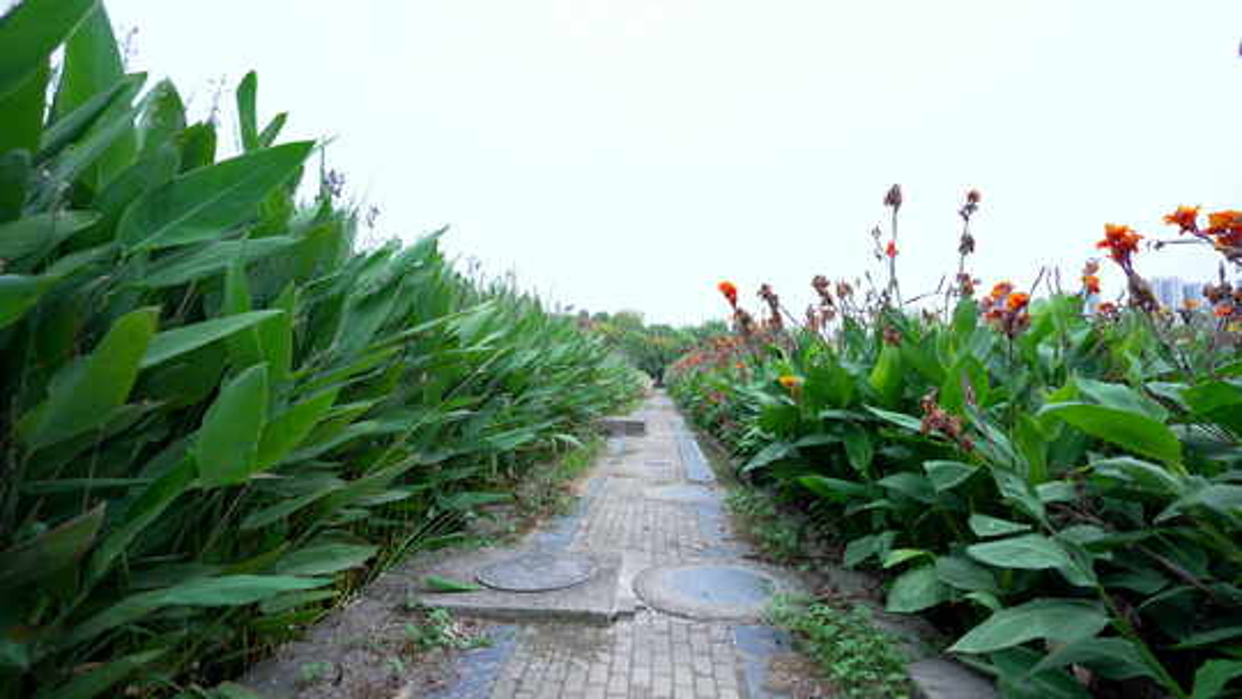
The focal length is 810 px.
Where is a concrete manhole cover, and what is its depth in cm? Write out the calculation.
Location: (709, 592)
Edges: (635, 589), (785, 589)
Span in the image = 785 − 635 = 150 px
Physical span ≈ 62.9 cm
Depth = focal length × physical span ÷ span in the image = 810 × 62.9 ÷ 150 = 339.7 cm
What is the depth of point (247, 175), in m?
1.738
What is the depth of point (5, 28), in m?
1.384
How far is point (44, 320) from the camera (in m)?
1.667
